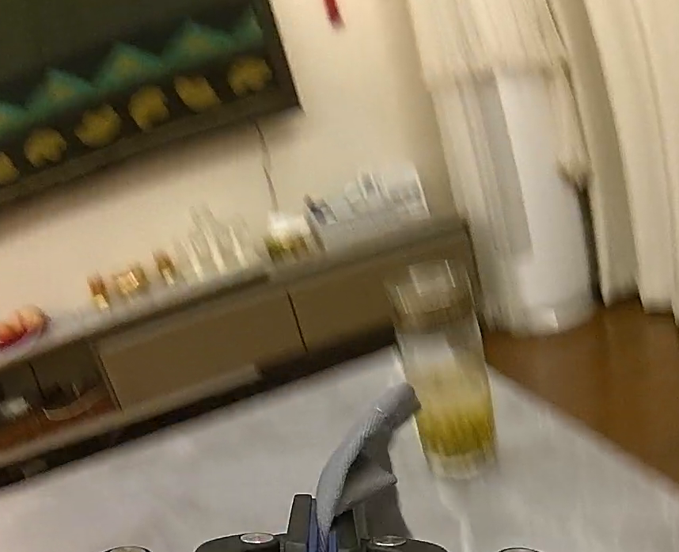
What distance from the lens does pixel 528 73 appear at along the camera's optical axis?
5.614 ft

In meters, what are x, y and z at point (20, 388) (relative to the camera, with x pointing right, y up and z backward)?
(-1.051, -0.336, -1.723)

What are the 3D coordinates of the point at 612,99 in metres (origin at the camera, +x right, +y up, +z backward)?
(0.837, 0.574, -1.649)

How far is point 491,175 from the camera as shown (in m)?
1.794

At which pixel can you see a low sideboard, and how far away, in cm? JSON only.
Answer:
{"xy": [141, 371], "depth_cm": 159.8}

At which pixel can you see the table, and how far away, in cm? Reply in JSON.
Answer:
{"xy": [93, 498], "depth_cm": 59.9}

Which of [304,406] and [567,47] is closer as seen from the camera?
[304,406]

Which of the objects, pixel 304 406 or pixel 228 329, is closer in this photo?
pixel 304 406

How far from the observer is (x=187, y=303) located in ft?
5.399

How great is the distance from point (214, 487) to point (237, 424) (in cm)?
13.7

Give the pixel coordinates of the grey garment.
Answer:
(362,458)

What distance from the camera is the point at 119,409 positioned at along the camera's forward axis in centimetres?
160.1

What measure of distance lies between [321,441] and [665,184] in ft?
4.867

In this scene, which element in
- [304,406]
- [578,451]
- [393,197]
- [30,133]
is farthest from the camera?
[393,197]

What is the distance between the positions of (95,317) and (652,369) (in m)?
1.639

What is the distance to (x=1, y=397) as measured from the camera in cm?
170.4

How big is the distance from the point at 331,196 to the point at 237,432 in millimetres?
1458

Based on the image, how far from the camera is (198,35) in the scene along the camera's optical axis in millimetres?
1741

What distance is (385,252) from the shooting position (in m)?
1.757

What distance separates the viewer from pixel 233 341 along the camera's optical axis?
1.662 meters
